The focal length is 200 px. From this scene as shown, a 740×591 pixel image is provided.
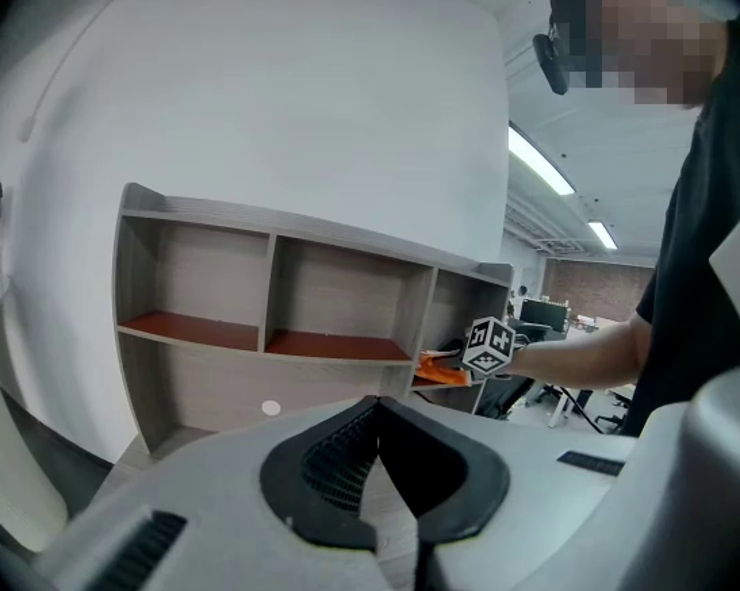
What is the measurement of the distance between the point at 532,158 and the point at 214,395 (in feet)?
7.965

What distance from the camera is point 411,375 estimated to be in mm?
429

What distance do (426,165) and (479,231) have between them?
260mm

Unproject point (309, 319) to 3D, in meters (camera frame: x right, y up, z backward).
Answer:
(-0.146, -0.058, -0.477)

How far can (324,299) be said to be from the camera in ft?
1.575

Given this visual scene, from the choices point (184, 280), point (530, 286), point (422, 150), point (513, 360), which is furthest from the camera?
point (530, 286)

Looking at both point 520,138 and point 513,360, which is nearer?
point 513,360

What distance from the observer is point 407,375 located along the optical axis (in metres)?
0.433

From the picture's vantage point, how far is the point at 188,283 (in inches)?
14.81

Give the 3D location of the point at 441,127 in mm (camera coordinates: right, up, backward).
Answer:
(209, 496, -482)

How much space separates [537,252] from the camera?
4140 mm

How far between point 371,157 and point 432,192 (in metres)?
0.187

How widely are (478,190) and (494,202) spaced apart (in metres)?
0.083

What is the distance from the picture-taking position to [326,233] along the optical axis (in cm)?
44.2

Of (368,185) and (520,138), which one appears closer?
(368,185)

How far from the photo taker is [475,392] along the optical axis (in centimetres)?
52.9

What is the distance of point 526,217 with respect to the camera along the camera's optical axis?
293.7 centimetres

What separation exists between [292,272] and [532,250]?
18.120 feet

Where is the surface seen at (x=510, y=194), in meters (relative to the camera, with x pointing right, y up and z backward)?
(2.158, 1.571, -2.573)

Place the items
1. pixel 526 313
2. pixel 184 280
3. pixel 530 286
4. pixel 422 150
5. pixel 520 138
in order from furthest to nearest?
1. pixel 530 286
2. pixel 526 313
3. pixel 520 138
4. pixel 422 150
5. pixel 184 280

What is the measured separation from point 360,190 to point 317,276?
22.9 centimetres

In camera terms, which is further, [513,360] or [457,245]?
[457,245]

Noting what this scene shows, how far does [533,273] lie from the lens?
4162 millimetres
